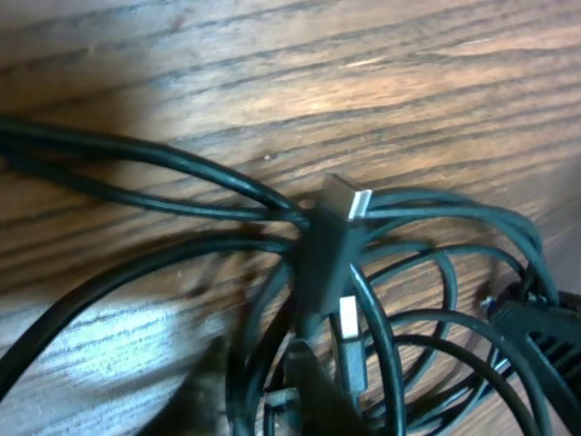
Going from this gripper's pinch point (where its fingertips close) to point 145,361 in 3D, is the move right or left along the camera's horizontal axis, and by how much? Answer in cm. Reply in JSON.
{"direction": "left", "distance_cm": 3.3}

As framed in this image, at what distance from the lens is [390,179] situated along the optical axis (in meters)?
0.128

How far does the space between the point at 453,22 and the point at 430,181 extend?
49 mm

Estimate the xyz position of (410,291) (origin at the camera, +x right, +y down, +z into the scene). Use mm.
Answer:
(46, 28, 153)

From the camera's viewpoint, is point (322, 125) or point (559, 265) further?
point (559, 265)

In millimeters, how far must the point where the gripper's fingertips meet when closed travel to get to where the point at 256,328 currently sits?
24

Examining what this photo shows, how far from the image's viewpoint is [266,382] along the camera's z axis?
4.73 inches

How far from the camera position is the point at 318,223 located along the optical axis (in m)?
0.105

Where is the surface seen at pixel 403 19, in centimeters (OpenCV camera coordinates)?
(3.1, -5.4, 10.9)

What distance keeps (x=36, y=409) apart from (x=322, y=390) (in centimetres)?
7.8

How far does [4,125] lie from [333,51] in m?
0.077

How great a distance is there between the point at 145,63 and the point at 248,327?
7.7cm

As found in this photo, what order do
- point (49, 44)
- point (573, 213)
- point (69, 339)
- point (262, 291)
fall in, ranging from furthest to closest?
point (573, 213)
point (262, 291)
point (69, 339)
point (49, 44)

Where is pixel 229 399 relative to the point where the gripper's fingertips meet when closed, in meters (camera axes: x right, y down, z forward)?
(-0.012, 0.023, 0.027)

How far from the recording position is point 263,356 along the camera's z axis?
0.117 m

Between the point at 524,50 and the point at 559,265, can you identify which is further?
the point at 559,265

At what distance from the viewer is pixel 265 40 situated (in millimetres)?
93

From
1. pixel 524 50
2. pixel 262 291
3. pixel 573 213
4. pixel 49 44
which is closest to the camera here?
pixel 49 44

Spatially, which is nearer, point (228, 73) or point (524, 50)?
point (228, 73)

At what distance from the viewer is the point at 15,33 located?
2.72 inches

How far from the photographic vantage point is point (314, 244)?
0.106 m

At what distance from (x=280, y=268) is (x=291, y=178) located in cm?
2.7

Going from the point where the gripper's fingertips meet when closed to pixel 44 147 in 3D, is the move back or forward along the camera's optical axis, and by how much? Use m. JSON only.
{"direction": "back", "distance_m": 0.018}

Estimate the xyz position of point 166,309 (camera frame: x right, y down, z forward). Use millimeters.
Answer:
(-34, 25, 104)

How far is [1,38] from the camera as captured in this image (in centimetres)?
6.8

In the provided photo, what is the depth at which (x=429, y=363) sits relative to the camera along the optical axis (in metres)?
0.170

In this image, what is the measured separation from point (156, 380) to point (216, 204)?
0.180 feet
